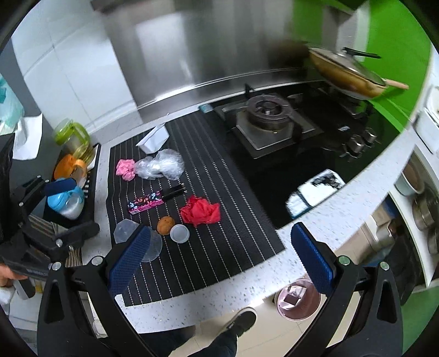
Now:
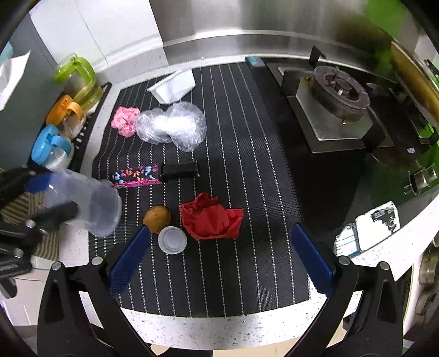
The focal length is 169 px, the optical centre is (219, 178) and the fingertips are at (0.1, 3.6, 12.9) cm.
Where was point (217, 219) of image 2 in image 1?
[204, 207]
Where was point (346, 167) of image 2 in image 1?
[282, 159]
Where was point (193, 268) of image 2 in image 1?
[198, 249]
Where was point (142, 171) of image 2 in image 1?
[149, 197]
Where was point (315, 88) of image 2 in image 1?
[249, 115]
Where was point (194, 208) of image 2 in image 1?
[188, 207]
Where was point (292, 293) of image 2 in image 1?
[270, 247]
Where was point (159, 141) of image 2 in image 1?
[155, 176]
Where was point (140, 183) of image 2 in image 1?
[149, 205]
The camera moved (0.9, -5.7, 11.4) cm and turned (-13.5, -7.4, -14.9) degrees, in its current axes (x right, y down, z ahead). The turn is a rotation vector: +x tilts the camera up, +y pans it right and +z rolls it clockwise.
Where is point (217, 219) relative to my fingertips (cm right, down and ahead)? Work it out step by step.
Match in image 1: (204, 207)
Lens distortion: small
Corrected for the turn = (204, 207) rotated by (13.5, 7.4, 14.9) degrees = (224, 165)
Shift in y = 165 - 219 = -54 px
Pixels from centre = 165 - 178 = -13 px
Depth = (focal length · move down - pixels from centre · move ahead) / shift = (169 · (-5.7) - (-13) · 11.4) / (-54) = (-963.3 - (-148.2)) / (-54) = -815.1 / (-54) = 15.1 cm
Right of the camera = (x - centre x) · depth / focal length = (217 - 219) · 15.1 / 169 = -0.2 cm
Down from the camera = (y - centre y) · depth / focal length = (219 - 178) · 15.1 / 169 = 3.7 cm
From the fingertips = (right, down, depth) - fingertips = (-0.2, 3.7, 15.1) - (0.1, 3.6, 12.9) = (-0.3, 0.1, 2.2) cm
If I closed now, would that point be between the fingertips? no
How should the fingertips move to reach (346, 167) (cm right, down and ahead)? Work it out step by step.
Match in image 1: (282, 159)
Lens distortion: too large to triangulate
Depth ≈ 18.9 cm
Right of the camera ≈ 17.9 cm
Down from the camera ≈ -1.6 cm
From the fingertips = (right, down, depth) - fingertips = (17.9, -1.6, 18.9) - (0.1, 3.6, 12.9) = (17.8, -5.2, 6.0) cm
If I closed now, would that point be between the fingertips? no
